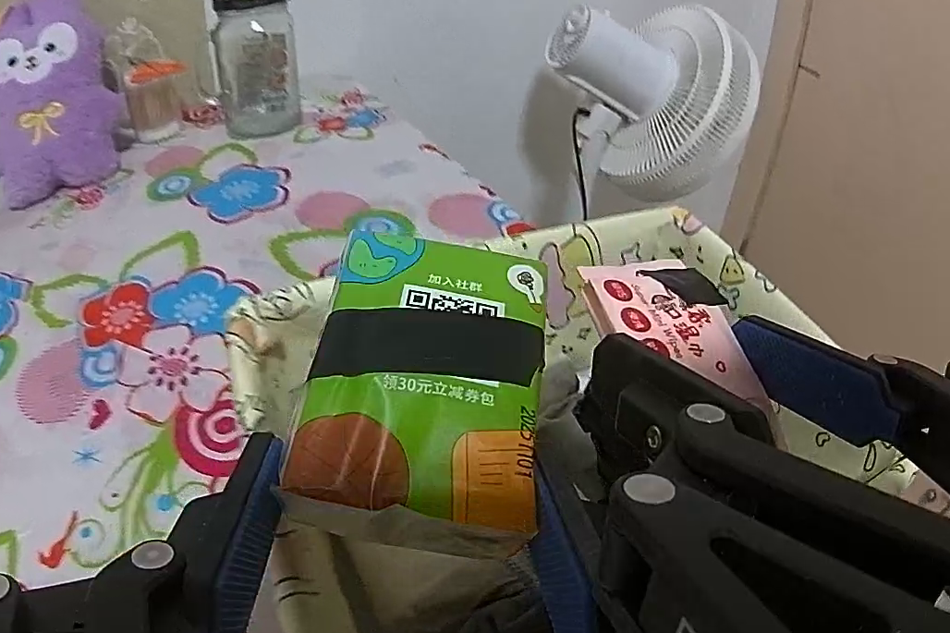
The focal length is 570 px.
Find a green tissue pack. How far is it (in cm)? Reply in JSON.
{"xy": [429, 396], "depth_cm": 11.2}
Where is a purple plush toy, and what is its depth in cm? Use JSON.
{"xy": [45, 91], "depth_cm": 41.8}
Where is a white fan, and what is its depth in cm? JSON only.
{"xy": [660, 110], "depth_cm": 63.9}
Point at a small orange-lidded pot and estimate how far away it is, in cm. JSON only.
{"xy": [153, 101], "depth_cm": 50.7}
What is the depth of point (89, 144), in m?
0.450
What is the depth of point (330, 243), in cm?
38.2
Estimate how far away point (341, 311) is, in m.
0.128
